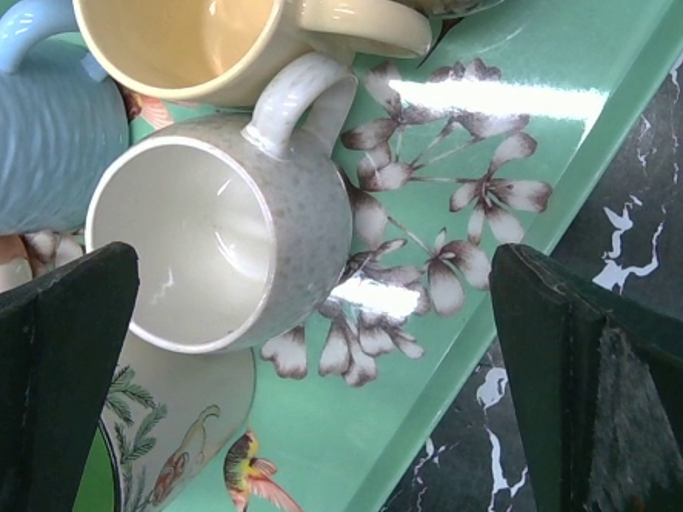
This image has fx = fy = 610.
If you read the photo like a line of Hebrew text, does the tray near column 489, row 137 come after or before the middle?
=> Before.
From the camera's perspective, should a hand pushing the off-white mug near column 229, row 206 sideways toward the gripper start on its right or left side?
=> Left.
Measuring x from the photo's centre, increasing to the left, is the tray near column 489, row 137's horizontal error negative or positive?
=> Negative.
